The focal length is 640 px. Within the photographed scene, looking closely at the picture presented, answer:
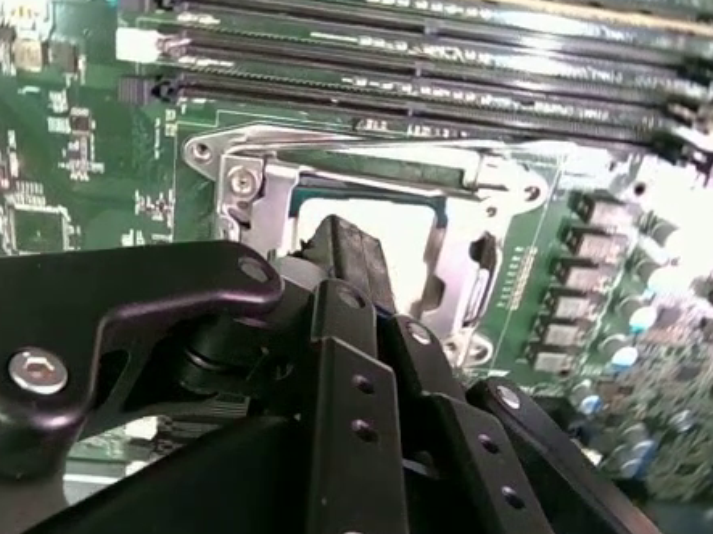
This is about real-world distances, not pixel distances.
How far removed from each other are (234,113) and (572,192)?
0.327 ft

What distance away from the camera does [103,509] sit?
6.3 centimetres

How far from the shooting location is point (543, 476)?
11.1 centimetres

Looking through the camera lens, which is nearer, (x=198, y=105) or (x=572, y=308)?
(x=198, y=105)

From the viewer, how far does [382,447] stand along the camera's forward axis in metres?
0.083

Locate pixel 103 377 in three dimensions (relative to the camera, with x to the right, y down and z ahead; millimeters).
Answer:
(-39, 17, 96)

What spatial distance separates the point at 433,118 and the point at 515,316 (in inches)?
2.86

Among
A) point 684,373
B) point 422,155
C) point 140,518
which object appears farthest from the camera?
point 684,373

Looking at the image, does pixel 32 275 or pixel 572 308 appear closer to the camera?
pixel 32 275

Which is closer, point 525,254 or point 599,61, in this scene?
point 599,61

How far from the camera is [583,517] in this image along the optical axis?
0.345ft

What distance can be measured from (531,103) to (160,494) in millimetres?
146

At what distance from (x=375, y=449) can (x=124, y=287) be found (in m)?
0.043

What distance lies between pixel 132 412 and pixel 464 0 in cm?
12.6

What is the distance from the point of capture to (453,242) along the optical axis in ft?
0.593

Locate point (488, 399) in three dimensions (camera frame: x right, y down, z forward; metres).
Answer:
(0.025, 0.025, 0.122)

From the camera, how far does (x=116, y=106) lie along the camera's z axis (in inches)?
6.54

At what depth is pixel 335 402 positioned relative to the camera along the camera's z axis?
87 mm

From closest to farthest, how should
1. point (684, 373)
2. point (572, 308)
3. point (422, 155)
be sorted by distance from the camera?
point (422, 155) → point (572, 308) → point (684, 373)

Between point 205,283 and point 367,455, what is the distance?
4.1 centimetres

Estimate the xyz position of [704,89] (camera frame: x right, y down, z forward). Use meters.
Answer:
(0.089, -0.046, 0.174)

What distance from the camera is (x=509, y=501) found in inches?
3.50

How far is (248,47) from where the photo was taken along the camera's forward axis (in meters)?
0.160
